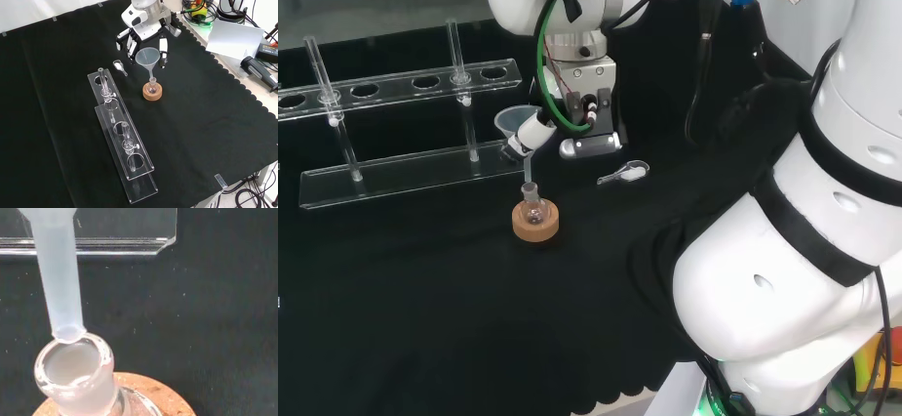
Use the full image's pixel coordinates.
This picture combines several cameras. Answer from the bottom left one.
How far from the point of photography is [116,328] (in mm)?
310

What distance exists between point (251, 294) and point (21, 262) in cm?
13.9

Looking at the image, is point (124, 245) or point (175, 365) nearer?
point (175, 365)

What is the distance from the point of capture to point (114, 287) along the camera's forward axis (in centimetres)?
33.0

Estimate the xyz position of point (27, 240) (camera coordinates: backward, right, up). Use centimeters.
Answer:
(-35.8, -7.0, 4.5)

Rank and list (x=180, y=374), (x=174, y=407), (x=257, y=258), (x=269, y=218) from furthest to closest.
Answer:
(x=269, y=218) → (x=257, y=258) → (x=180, y=374) → (x=174, y=407)

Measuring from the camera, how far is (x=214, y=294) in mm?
322

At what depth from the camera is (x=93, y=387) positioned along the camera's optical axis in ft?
0.59

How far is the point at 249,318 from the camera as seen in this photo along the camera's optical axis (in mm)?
308

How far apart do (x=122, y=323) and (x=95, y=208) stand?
99 mm

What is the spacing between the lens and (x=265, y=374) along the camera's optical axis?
28.4cm

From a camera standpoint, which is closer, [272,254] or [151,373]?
[151,373]

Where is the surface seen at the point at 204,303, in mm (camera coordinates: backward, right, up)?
(-318, 37, 5)

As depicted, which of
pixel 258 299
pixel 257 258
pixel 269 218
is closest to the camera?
pixel 258 299

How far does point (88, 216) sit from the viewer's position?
1.211ft

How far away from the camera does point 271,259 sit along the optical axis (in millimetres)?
337

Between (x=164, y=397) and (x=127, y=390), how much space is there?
2.7 centimetres

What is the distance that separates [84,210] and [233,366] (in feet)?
0.50

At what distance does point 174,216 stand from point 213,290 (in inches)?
2.55

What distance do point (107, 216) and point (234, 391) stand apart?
151 millimetres

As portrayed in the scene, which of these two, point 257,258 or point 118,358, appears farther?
point 257,258

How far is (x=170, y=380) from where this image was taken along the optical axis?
285 millimetres

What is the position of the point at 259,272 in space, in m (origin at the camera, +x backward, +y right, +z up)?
(-0.331, 0.070, 0.023)
